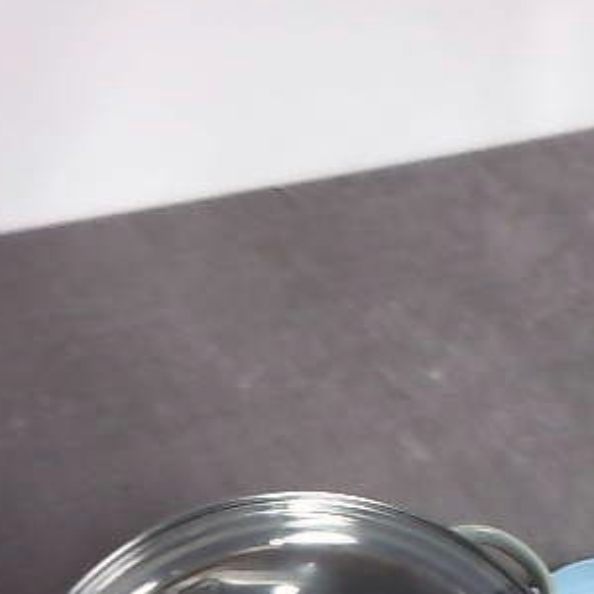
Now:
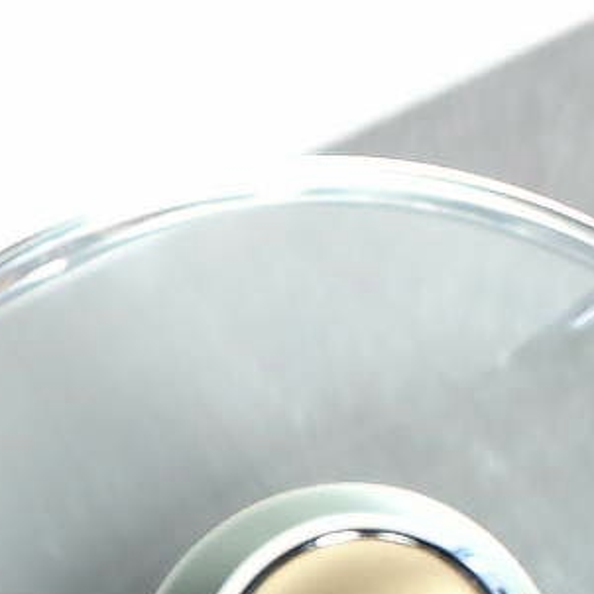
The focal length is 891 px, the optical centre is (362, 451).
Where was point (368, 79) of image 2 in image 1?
[345, 135]
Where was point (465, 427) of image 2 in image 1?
[397, 422]
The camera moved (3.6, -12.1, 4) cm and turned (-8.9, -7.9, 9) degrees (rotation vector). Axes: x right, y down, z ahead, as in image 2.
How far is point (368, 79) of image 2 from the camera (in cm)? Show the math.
Same point in image 1: (345, 135)
Lens distortion: small
With the camera's turn undone = (345, 135) rotated by (8.9, 7.9, -9) degrees = (407, -35)
Shift in y = -35 - 79 = -114 px
Pixels from centre = -35 - 451 = -486 px
Depth = (focal length * move down - pixels from centre * move ahead) / shift = (891 * (-12.1) - (-486) * 4) / (-114) = (-10781.1 - (-1944)) / (-114) = -8837.1 / (-114) = 77.5 cm
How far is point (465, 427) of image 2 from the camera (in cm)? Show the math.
Same point in image 1: (397, 422)
Lens distortion: small
With the camera's turn undone = (397, 422) rotated by (8.9, 7.9, -9) degrees = (507, 265)
Shift in y = 265 - 427 = -162 px
Pixels from centre = 265 - 451 = -186 px
Depth = (focal length * move down - pixels from centre * move ahead) / shift = (891 * (-12.1) - (-186) * 4) / (-162) = (-10781.1 - (-744)) / (-162) = -10037.1 / (-162) = 62.0 cm
